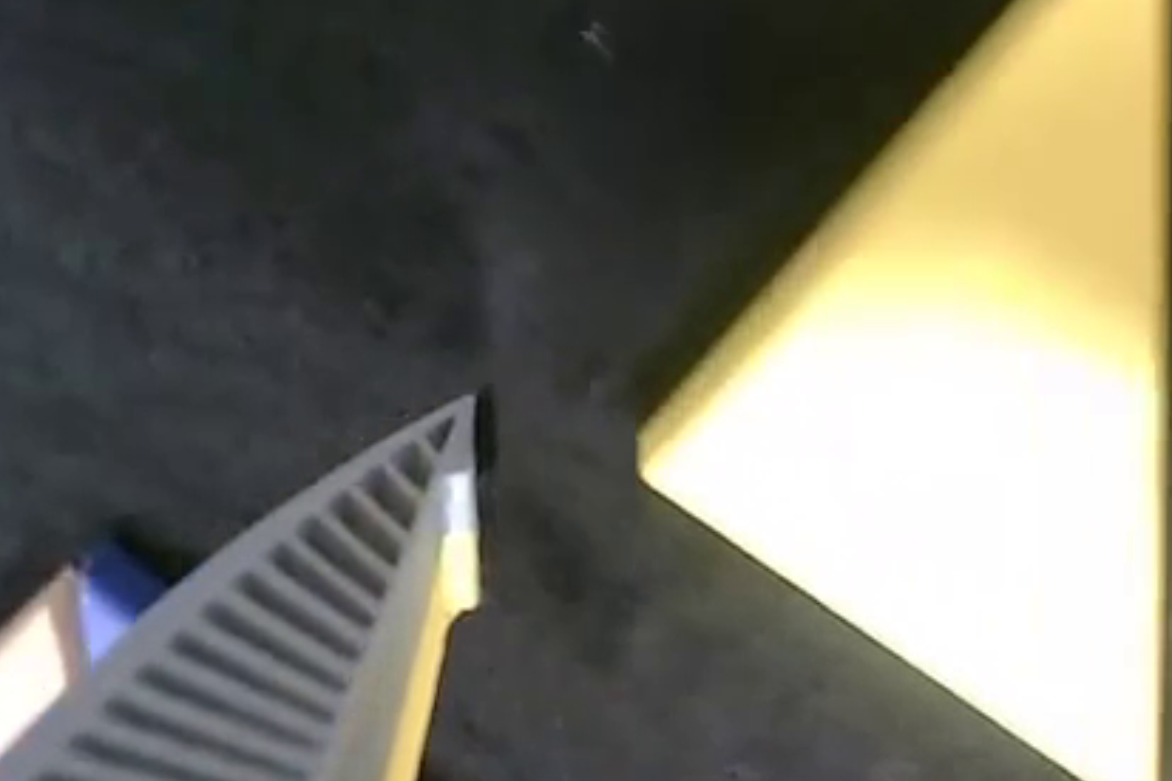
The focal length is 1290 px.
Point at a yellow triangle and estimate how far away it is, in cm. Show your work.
Position in the image: (977, 259)
Edge pixels: (714, 346), (1166, 352)
Apparent size = √((1166 − 714)² + (352 − 346)²) = 452 px
Physical size ≈ 4.1 cm
Depth = focal length × physical size / apparent size = 1290 × 4.1 / 452 = 11.7 cm
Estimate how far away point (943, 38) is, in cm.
11.2
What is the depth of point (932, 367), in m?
0.121
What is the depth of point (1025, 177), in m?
0.113
